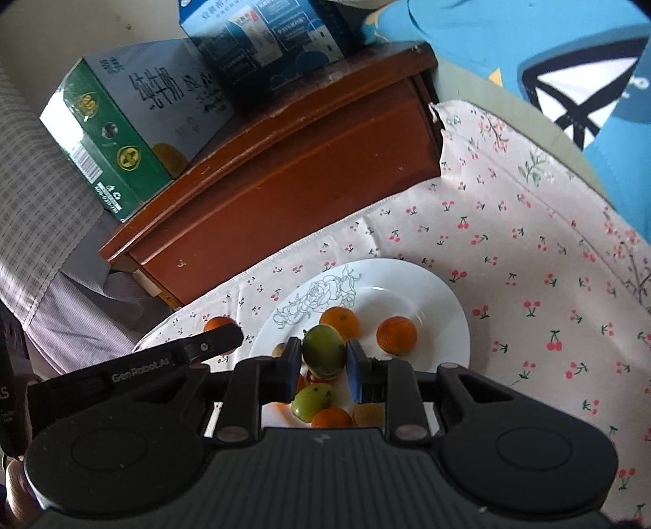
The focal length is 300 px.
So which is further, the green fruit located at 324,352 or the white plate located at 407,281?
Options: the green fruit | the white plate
the white plate
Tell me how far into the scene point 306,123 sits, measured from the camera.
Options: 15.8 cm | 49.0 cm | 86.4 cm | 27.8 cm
27.8 cm
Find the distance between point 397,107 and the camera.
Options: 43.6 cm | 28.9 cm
28.9 cm
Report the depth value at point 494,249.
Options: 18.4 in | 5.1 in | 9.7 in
9.7 in
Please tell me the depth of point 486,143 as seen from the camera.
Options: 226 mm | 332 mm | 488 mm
226 mm
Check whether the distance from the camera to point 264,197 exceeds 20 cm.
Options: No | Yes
Yes
